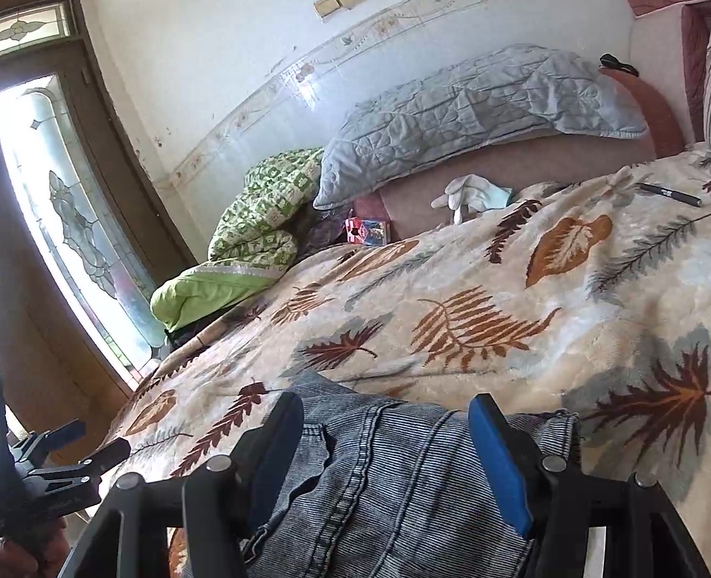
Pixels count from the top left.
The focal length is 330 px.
Prompt: Need depth of the pants at (394,496) from the camera. [cm] Answer in JSON.
Response: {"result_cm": 14.5}

Prompt: Give the 3D distance separating the pants at (394,496) and the spot at pixel (625,428). [cm] Answer in JSON.
Response: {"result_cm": 14.5}

Prompt: Measure the straight-line distance from the spot at pixel (158,245) to the spot at pixel (437,521). [cm] Answer in JSON.
Response: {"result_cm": 143.1}

Prompt: Range to the spot at pixel (486,178), in cm? Answer in JSON.
Response: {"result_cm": 60.5}

Prompt: Compute the depth of the spot at pixel (158,245) in camera coordinates. [cm] Answer in JSON.
Response: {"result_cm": 122.0}

Prompt: how far away is the spot at pixel (437,521) from the camera in this shot
[cm] Answer in JSON.
Response: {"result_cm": 12.4}

Prompt: I'd like to know which is nearer the camera: the spot at pixel (120,371) or the spot at pixel (482,401). Answer in JSON.
Response: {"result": "spot at pixel (482,401)"}

